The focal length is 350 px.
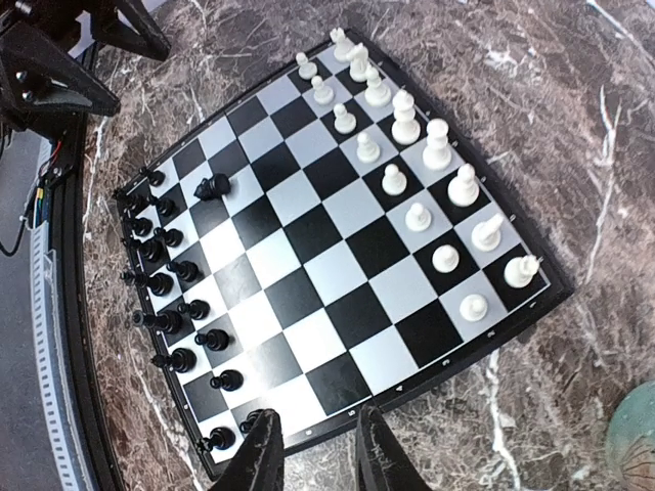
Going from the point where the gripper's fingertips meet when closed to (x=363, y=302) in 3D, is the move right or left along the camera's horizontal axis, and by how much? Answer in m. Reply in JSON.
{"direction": "right", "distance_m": 0.028}

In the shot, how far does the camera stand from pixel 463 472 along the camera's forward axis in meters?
0.182

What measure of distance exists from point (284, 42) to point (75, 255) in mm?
328

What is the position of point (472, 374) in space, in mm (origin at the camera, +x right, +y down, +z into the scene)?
(98, 81, 197)

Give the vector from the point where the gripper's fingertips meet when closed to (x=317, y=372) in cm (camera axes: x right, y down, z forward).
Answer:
(0.0, 2.8, 11.8)

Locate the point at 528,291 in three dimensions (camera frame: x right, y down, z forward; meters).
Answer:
(0.127, 0.027, 0.184)

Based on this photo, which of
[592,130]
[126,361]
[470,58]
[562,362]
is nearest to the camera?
[562,362]

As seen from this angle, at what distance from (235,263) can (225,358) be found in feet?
0.225

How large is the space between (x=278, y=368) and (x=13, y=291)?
0.440 metres

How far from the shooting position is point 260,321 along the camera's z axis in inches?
9.12

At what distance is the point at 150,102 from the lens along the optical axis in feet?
1.177

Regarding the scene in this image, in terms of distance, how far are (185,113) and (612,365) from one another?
43.2cm

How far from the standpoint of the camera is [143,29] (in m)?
0.165

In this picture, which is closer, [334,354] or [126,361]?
[334,354]

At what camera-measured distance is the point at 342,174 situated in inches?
9.42

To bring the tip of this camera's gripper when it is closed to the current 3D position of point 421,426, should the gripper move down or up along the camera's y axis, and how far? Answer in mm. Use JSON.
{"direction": "down", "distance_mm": 63}

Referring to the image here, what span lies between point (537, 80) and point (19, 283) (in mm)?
645

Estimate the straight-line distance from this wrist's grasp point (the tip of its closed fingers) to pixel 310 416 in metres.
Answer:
0.126

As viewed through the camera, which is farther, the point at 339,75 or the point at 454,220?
the point at 339,75

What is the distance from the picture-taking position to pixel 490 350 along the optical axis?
0.185m

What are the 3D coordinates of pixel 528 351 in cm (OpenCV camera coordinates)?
(13.4, 6.7, 18.9)

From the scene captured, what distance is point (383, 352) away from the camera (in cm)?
20.3

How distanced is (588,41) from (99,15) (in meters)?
0.401

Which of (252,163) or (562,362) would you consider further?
(252,163)

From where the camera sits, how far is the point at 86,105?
0.159m

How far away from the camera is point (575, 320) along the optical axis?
183 mm

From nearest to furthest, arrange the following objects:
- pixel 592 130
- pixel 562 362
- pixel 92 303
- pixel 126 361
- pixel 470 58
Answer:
pixel 562 362 → pixel 592 130 → pixel 470 58 → pixel 126 361 → pixel 92 303
